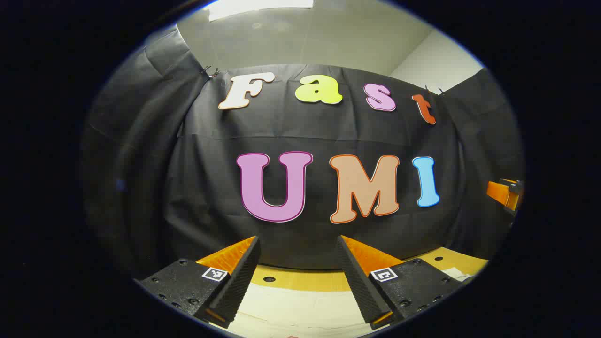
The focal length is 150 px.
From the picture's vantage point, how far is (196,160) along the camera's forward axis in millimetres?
576

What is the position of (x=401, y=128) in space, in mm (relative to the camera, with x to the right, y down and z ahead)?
(507, -248, 605)

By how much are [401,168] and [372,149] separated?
177 mm

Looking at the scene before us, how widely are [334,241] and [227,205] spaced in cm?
47.6

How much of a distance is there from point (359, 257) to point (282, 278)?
0.628 meters

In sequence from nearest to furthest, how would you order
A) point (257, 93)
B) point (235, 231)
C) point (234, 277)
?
point (234, 277), point (235, 231), point (257, 93)

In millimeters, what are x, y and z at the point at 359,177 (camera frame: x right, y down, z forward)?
(235, 27, 568)

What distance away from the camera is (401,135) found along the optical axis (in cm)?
59.9

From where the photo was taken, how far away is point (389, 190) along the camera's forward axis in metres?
0.562

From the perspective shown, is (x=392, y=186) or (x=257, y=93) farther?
(x=257, y=93)

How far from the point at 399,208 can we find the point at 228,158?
2.589ft

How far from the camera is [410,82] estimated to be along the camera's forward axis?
0.993 meters

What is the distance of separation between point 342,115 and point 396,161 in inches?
13.49

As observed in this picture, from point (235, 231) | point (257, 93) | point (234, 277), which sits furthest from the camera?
point (257, 93)

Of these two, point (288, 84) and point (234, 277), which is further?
point (288, 84)

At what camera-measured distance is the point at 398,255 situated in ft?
1.649

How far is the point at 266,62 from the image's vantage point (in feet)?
3.198

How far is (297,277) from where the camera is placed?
52.1 centimetres

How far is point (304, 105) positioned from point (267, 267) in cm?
89.4

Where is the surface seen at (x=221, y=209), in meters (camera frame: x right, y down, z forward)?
(-0.338, 0.180, 0.557)

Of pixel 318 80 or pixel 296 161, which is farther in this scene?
pixel 318 80

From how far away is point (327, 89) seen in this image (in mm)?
673

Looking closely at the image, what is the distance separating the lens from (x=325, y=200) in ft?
1.837
